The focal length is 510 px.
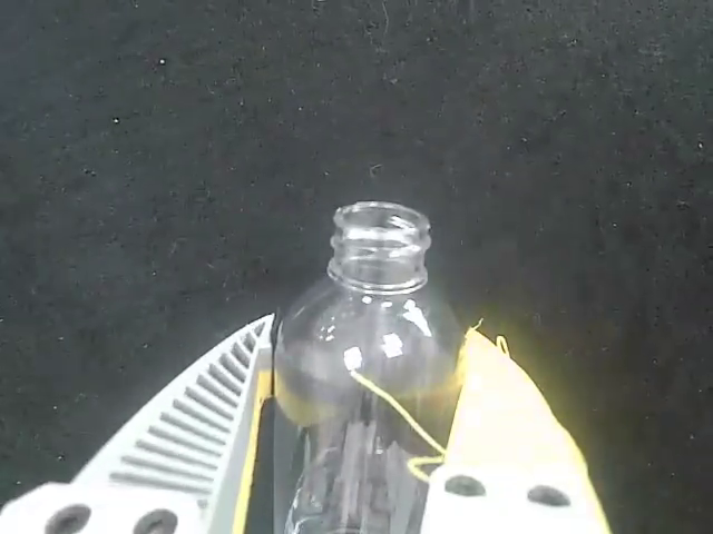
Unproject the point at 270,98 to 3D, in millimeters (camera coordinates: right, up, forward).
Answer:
(-31, 67, 210)

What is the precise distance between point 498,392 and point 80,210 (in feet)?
0.570

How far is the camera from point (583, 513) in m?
0.072

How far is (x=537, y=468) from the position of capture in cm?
8.2

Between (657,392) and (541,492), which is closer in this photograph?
(541,492)

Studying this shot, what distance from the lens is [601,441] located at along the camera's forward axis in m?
0.200

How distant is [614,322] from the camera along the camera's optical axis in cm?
20.5

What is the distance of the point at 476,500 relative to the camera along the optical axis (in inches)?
2.89

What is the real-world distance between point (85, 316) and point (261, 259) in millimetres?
71

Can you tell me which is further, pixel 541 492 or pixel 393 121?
pixel 393 121

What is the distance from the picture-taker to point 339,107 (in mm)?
211

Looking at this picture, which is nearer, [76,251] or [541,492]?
[541,492]

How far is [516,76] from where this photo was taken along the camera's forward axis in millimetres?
216

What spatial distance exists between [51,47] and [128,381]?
0.459 feet

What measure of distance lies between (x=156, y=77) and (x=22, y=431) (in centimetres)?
14.8

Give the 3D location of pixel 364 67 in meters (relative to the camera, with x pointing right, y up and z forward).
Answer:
(0.009, 0.081, 0.213)

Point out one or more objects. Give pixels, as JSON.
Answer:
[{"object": "open bottle", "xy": [374, 323]}]

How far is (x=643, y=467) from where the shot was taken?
19.9 centimetres
